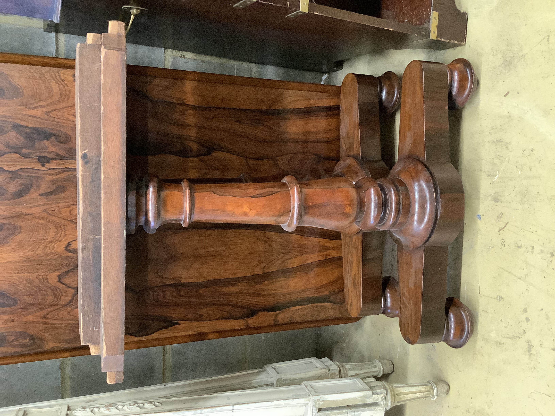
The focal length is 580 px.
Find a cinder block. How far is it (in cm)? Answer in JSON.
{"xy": [132, 372], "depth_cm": 140.6}
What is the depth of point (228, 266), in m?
1.146
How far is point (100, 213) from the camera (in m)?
0.847
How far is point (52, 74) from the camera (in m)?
1.018
